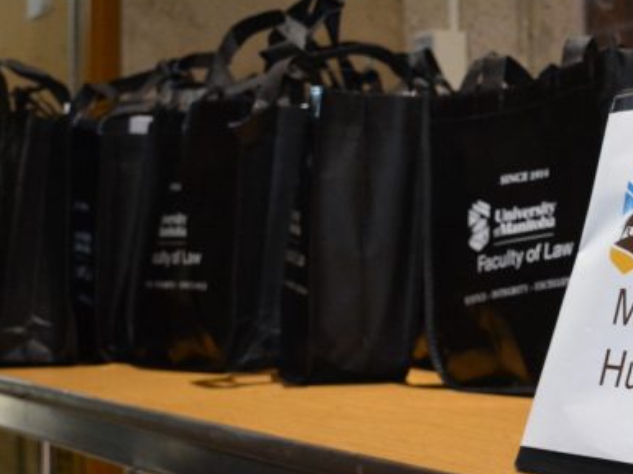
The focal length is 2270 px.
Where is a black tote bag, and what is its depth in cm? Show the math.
Pixel: (218, 210)
Endpoints: (179, 364), (271, 13)
Size in the image = sqrt((271 - 179)**2 + (364 - 13)**2) = 363 px
Real size ~ 40.5 cm
Distance = focal length * real size / size in the image = 2270 * 40.5 / 363 = 253.3 cm
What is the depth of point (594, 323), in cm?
161.5
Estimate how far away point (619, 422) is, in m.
1.580
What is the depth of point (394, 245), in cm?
235.6
